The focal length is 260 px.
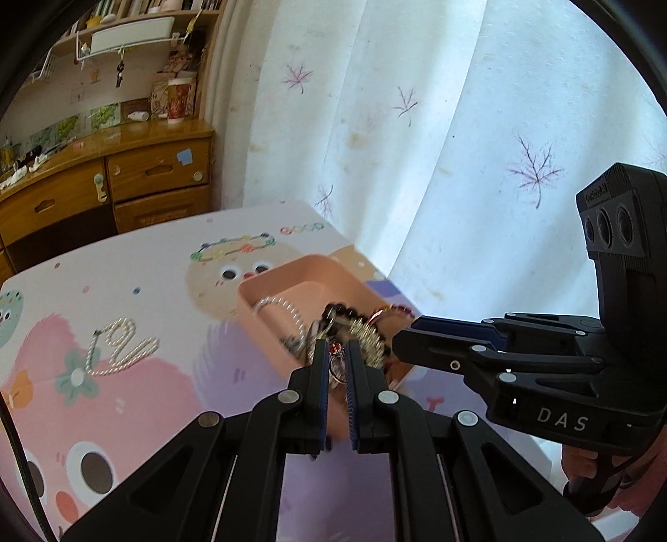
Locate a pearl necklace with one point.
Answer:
(121,346)

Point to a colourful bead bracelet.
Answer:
(233, 246)

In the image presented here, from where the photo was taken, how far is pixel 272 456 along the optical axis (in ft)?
0.178

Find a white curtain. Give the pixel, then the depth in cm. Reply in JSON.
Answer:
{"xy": [417, 125], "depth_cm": 31.4}

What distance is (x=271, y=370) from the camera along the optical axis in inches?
9.31

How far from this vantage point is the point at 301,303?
30.6 centimetres

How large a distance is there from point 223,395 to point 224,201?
0.597m

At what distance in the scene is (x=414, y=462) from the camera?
0.165 feet

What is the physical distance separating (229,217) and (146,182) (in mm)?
447

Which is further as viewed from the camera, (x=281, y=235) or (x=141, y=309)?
(x=281, y=235)

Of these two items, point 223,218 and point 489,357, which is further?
point 223,218

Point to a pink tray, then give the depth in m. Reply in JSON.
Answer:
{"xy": [267, 292], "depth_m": 0.289}

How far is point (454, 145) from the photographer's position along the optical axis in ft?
0.724

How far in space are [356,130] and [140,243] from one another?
1.198 ft

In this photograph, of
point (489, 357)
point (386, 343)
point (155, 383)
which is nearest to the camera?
point (489, 357)

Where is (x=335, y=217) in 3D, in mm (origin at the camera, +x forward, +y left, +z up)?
(447, -6, 116)

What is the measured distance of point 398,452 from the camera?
0.057 meters

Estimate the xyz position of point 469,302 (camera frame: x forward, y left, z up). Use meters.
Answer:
(0.279, -0.166, -0.025)

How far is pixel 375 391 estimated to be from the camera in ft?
0.280

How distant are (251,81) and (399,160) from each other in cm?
41.2

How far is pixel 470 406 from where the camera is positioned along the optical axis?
0.249 metres
